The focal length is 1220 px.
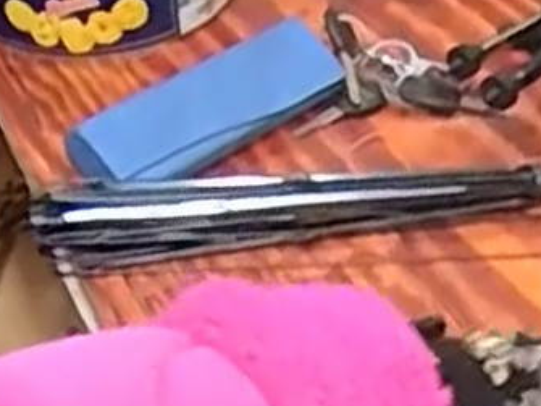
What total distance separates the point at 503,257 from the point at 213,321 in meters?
0.294

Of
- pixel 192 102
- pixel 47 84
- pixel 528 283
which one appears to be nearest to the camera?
pixel 528 283

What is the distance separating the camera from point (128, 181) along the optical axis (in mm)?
644

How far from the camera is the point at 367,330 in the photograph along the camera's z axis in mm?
370

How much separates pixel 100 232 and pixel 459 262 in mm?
183

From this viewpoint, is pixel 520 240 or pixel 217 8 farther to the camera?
pixel 217 8

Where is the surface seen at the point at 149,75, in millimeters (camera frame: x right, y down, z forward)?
(-75, -79, 757)

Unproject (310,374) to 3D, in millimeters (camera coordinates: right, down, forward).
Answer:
(11, 47, 350)

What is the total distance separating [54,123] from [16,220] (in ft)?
1.764

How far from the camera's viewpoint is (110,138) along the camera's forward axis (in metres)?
0.684

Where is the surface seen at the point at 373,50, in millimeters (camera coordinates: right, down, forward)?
(65, -95, 772)

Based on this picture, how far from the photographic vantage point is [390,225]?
0.653 m

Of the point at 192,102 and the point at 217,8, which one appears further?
the point at 217,8

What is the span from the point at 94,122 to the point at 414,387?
371 millimetres

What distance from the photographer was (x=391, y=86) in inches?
30.03

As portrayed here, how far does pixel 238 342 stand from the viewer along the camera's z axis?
0.361 metres

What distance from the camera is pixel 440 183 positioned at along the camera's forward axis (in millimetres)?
660

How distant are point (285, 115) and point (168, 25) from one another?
12.2 cm

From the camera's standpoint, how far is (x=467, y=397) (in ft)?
1.263

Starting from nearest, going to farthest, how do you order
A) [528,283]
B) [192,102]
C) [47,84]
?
1. [528,283]
2. [192,102]
3. [47,84]

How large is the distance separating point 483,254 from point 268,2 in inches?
12.11

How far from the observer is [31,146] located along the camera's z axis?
0.732m

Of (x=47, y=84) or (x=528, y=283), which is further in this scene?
(x=47, y=84)
